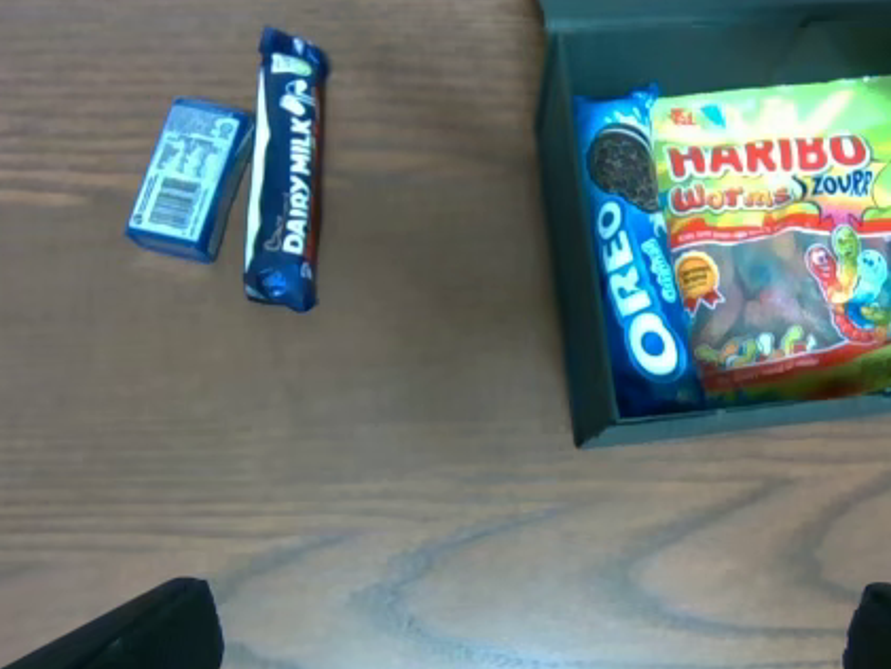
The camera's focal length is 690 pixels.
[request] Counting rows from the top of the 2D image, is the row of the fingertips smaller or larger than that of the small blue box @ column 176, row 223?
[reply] The row number is larger for the fingertips.
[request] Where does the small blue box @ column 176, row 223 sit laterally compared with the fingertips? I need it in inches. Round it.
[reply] About 7 in left, I think.
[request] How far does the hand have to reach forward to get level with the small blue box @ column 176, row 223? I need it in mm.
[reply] Approximately 259 mm.
